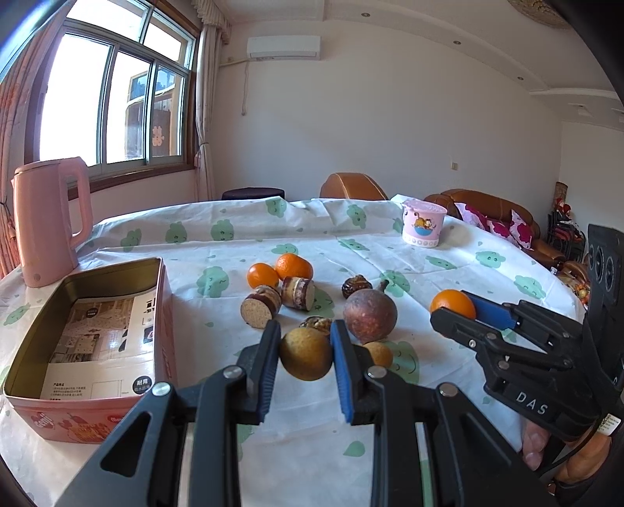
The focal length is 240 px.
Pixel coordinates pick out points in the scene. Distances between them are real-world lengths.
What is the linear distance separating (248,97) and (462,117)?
2.559m

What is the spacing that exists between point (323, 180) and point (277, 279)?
7.879 ft

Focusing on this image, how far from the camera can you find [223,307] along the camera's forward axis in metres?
0.242

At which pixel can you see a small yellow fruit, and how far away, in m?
(379, 353), 0.164 m

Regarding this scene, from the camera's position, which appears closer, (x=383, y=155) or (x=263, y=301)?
(x=263, y=301)

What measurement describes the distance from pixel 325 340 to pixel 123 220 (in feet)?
1.590

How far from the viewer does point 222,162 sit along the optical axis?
2334 millimetres

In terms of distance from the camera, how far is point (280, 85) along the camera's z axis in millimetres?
2001

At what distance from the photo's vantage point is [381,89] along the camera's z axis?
1991mm

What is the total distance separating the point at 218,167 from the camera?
2343 millimetres

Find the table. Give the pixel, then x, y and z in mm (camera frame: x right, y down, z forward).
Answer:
(449, 254), at (297, -26, 428)

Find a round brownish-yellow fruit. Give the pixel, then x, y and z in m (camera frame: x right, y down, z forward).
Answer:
(306, 357), at (0.001, 0.040, 0.100)

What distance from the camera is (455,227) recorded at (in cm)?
47.3

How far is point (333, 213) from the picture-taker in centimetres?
50.0

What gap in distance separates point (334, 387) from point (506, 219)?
132.75 inches

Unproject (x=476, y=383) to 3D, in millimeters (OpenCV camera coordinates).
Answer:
(147, 100, 147)

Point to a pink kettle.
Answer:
(47,222)

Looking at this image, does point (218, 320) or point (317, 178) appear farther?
point (317, 178)

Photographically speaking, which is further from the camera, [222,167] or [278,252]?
[222,167]

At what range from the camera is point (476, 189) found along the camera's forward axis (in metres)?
2.415

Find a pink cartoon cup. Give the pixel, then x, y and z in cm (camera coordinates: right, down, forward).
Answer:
(423, 226), at (24.2, -8.2, 44.0)

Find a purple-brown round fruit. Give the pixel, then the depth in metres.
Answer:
(371,314), 0.187 metres

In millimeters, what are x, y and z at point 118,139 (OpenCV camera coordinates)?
(-1268, -864, 1072)
